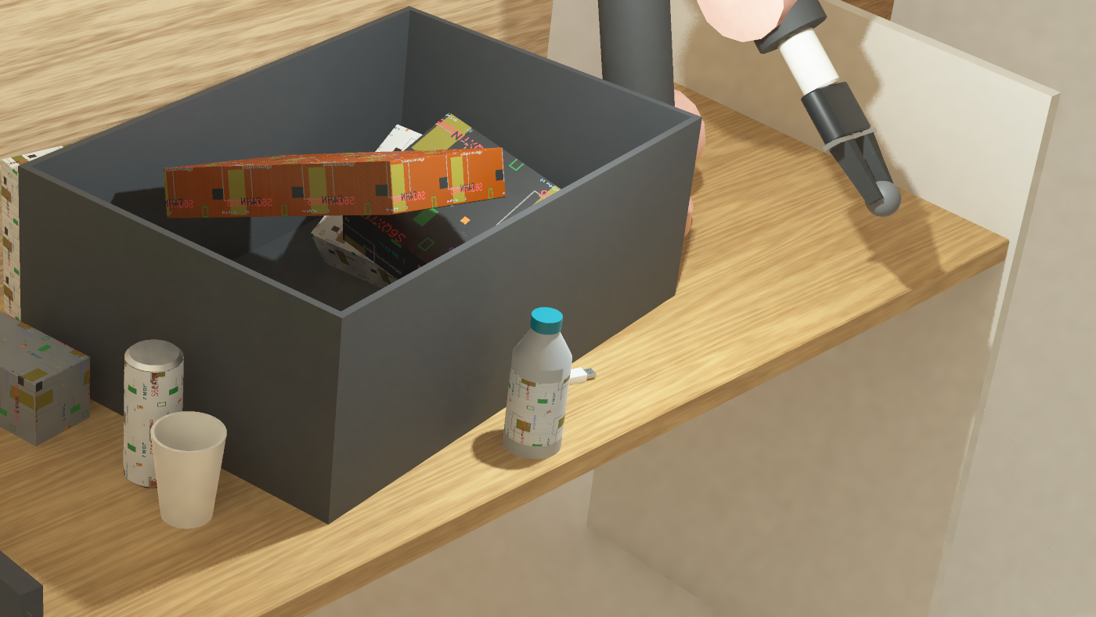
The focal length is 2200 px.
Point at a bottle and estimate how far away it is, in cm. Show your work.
Position in the image: (538, 388)
Endpoints: (530, 458), (547, 307)
Span in the image = √((547 − 530)² + (458 − 307)²) = 152 px
Physical span ≈ 15.4 cm
Depth = focal length × physical span ÷ span in the image = 2200 × 15.4 ÷ 152 = 222.9 cm
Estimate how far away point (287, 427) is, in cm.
199.9
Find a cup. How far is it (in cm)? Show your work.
Position in the image: (187, 466)
Endpoints: (189, 411), (189, 528)
Span in the image = 528 − 411 = 117 px
Physical span ≈ 10.5 cm
Depth = focal length × physical span ÷ span in the image = 2200 × 10.5 ÷ 117 = 197.4 cm
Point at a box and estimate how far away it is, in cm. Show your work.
Position in the image: (335, 183)
Endpoints: (165, 190), (504, 179)
Span in the image = √((504 − 165)² + (190 − 179)²) = 339 px
Physical span ≈ 33.7 cm
Depth = focal length × physical span ÷ span in the image = 2200 × 33.7 ÷ 339 = 218.7 cm
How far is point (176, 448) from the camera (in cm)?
199.9
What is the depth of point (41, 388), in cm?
204.9
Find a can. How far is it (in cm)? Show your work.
Position in the image: (149, 402)
Endpoints: (151, 488), (154, 340)
Span in the image = √((154 − 151)² + (488 − 340)²) = 148 px
Physical span ≈ 14.1 cm
Depth = focal length × physical span ÷ span in the image = 2200 × 14.1 ÷ 148 = 209.6 cm
